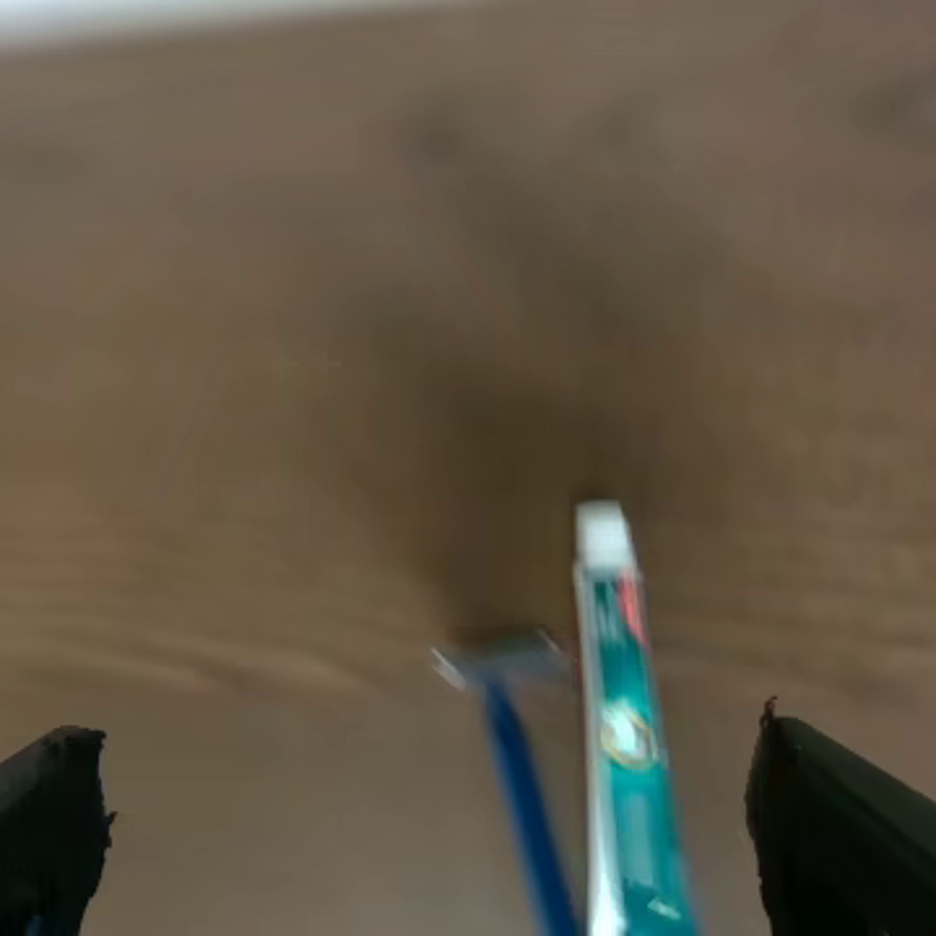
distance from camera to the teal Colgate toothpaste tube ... 26 centimetres
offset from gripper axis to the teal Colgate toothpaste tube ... right 7 centimetres and down 15 centimetres
